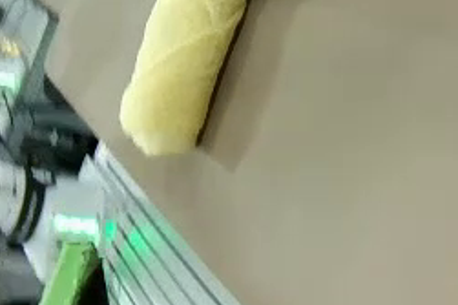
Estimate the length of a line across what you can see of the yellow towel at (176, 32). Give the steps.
Actual size: about 8.0 cm
Endpoints: (147, 22), (227, 51)
Size in the image = sqrt((227 - 147)^2 + (51 - 22)^2) = 85 px
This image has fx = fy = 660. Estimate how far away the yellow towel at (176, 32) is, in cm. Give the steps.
Depth = focal length * actual size / size in the image = 660 * 8.0 / 85 = 62.1 cm
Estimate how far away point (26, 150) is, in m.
2.024
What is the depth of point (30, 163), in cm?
203.9
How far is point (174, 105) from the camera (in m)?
0.572
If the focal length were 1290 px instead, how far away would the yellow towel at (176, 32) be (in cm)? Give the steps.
Depth = focal length * actual size / size in the image = 1290 * 8.0 / 85 = 121.4 cm
